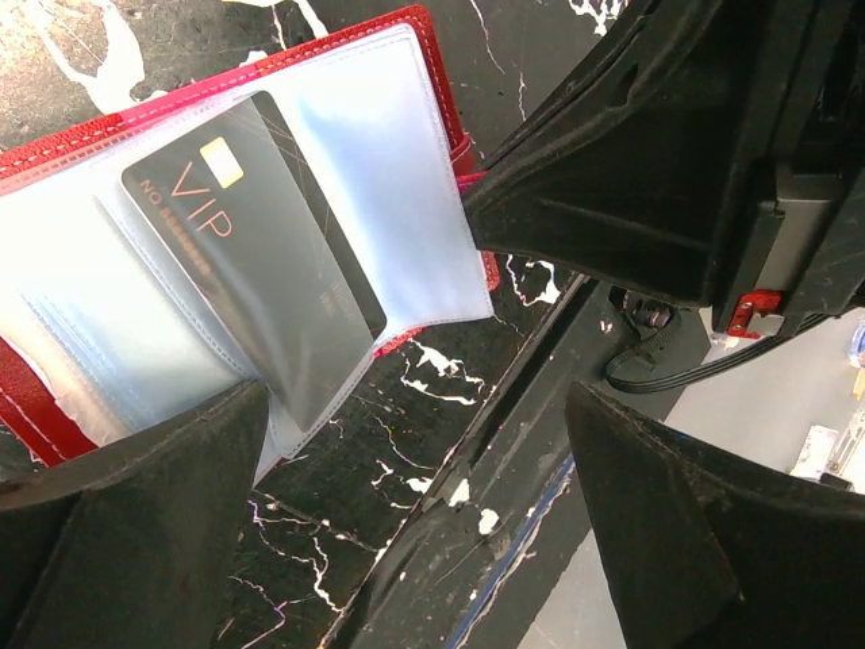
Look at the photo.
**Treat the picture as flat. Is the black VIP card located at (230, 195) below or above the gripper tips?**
The black VIP card located at (230, 195) appears above the gripper tips in the picture.

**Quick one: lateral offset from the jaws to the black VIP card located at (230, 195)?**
47 millimetres to the left or so.

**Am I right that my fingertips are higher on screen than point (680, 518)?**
Yes.

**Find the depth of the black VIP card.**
Close to 133 millimetres.

